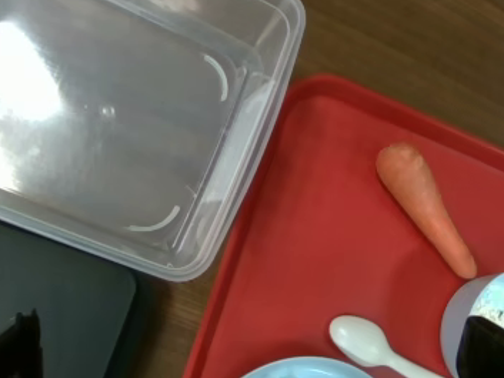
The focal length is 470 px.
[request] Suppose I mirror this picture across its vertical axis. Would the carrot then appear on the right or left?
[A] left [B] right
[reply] A
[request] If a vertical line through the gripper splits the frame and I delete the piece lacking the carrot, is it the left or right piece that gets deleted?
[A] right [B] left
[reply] B
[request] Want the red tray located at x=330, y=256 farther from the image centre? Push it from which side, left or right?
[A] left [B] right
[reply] A
